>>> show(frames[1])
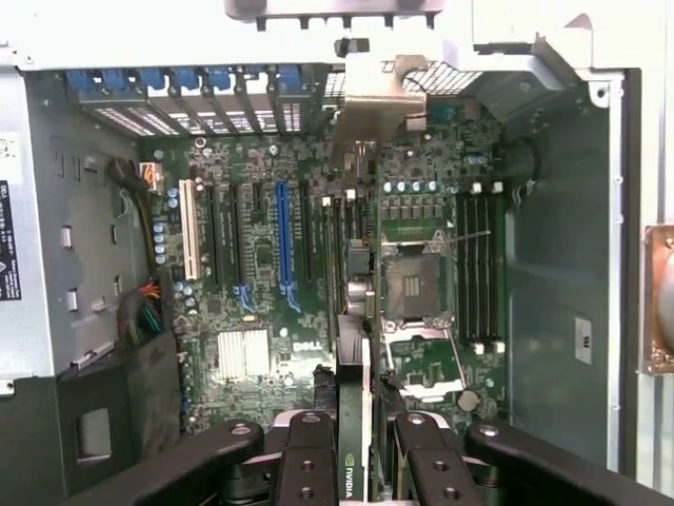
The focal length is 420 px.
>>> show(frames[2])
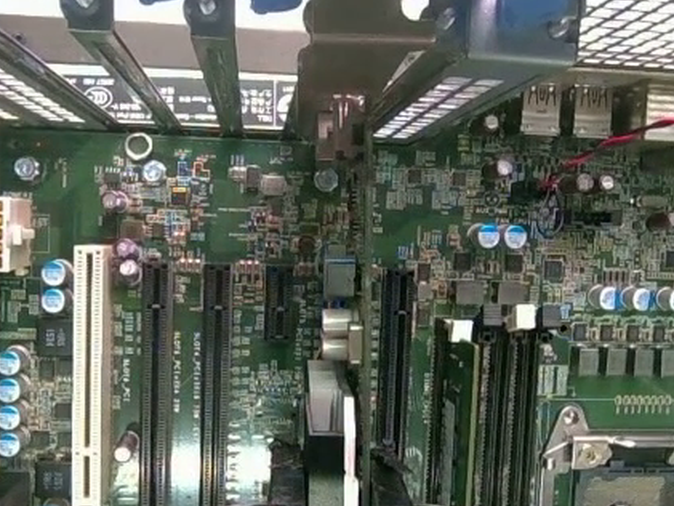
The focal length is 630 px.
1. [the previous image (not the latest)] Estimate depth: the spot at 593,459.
Roughly 26.9 centimetres
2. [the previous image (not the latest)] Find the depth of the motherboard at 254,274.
Roughly 37.6 centimetres
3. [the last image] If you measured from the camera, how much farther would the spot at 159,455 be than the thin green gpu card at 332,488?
Roughly 7.8 centimetres
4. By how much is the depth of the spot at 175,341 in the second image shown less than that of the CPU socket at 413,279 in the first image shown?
17.4 centimetres
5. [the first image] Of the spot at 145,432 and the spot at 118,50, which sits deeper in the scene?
The spot at 145,432
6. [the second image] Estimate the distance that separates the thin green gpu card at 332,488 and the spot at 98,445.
Roughly 10.0 centimetres
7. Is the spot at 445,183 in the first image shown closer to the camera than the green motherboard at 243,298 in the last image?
No
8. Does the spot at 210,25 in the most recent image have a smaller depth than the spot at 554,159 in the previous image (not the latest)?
Yes
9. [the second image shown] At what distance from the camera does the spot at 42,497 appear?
Roughly 20.5 centimetres
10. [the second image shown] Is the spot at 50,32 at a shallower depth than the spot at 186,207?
Yes
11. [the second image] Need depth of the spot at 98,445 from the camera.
Roughly 19.8 centimetres
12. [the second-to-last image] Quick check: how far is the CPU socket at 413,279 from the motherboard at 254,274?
Roughly 14.6 centimetres
